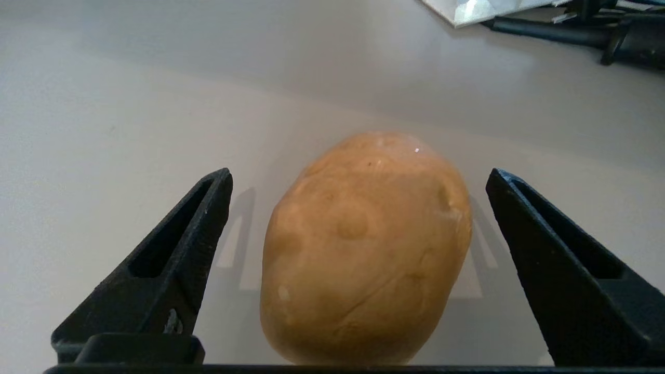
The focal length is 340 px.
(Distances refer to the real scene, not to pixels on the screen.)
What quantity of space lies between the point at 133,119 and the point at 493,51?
0.764 feet

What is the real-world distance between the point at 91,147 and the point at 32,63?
93 mm

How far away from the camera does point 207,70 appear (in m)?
0.21

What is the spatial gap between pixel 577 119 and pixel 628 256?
0.09 metres

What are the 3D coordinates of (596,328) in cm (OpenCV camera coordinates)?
(5.9, 3.2, 7.4)

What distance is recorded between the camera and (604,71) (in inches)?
8.61

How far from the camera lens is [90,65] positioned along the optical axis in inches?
8.32

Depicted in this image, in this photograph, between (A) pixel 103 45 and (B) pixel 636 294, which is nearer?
(B) pixel 636 294

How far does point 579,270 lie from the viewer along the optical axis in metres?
0.08

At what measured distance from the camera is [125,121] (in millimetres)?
184

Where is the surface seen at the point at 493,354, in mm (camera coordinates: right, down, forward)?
(63, 66, 131)

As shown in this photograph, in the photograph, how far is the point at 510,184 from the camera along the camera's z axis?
4.41 inches

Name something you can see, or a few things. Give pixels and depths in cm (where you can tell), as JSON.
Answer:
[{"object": "white sheet", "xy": [473, 8]}, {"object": "tan-yellow potato", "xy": [364, 250]}, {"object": "beige counter", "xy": [103, 130], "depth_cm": 18.1}]

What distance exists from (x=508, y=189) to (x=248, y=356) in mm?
112

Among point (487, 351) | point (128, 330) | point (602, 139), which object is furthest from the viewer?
point (602, 139)

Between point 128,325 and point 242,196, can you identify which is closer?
point 128,325

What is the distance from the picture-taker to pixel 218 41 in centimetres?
22.5

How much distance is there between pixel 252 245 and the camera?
149 millimetres
